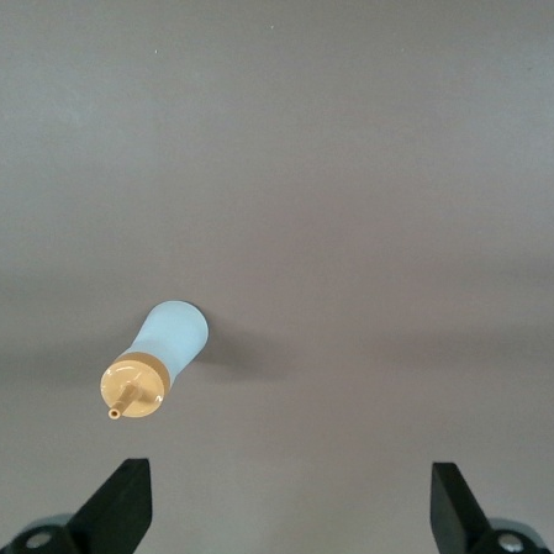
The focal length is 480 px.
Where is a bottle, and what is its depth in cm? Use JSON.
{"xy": [138, 381], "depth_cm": 39.2}
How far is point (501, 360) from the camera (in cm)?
56.0
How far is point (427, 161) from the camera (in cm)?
50.1
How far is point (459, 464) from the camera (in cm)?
59.6
